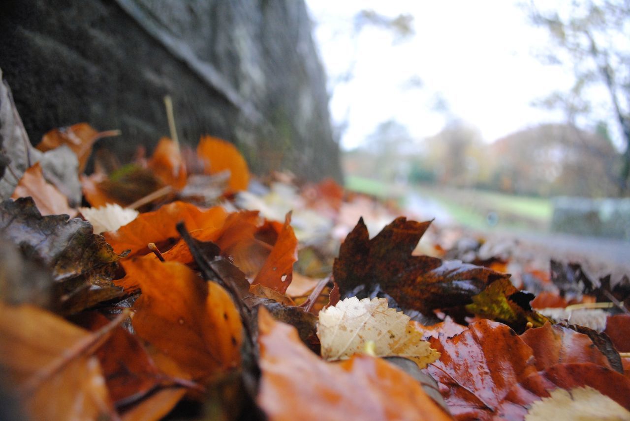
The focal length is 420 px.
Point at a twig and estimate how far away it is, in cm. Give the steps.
Position in the image: (151, 197)
Endpoints: (128, 207), (172, 187)
Size in pixels = √((172 − 128)² + (207 − 187)²) = 48 px
Actual size ≈ 3.6 cm
Depth = focal length × actual size ÷ size in pixels = 420 × 3.6 ÷ 48 = 31.5 cm
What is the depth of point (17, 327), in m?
0.099
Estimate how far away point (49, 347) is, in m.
0.105
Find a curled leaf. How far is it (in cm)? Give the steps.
Position in the image: (373, 328)
Endpoints: (319, 320), (438, 353)
Size in pixels = √((438 − 319)² + (353 − 320)²) = 123 px
Actual size ≈ 4.7 cm
Depth = focal length × actual size ÷ size in pixels = 420 × 4.7 ÷ 123 = 16.0 cm
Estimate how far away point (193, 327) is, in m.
0.142
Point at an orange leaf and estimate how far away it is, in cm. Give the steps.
Position in the image: (186, 317)
Endpoints: (133, 259), (232, 367)
Size in pixels = √((232 − 133)² + (367 − 259)²) = 147 px
Actual size ≈ 5.0 cm
Depth = focal length × actual size ÷ size in pixels = 420 × 5.0 ÷ 147 = 14.3 cm
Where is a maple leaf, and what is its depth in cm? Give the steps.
Position in the image: (407, 268)
Endpoints: (340, 251), (506, 277)
Size in pixels = √((506 − 340)² + (277 − 251)²) = 168 px
Actual size ≈ 8.4 cm
Depth = focal length × actual size ÷ size in pixels = 420 × 8.4 ÷ 168 = 21.0 cm
